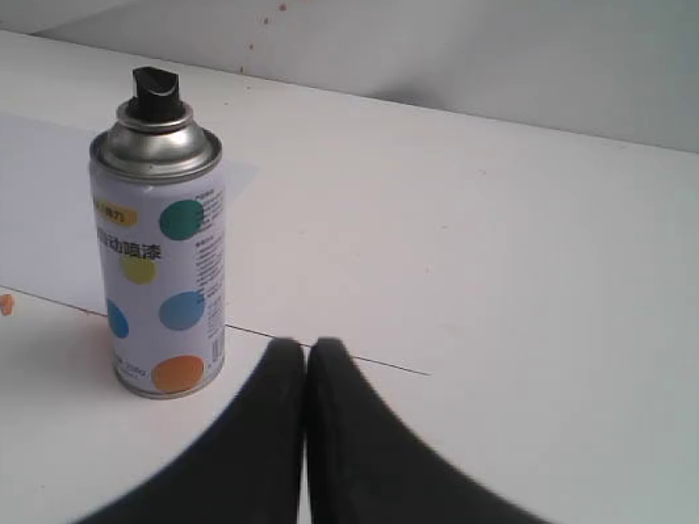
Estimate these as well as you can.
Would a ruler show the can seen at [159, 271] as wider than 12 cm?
No
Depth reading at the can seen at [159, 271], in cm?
29.4 cm
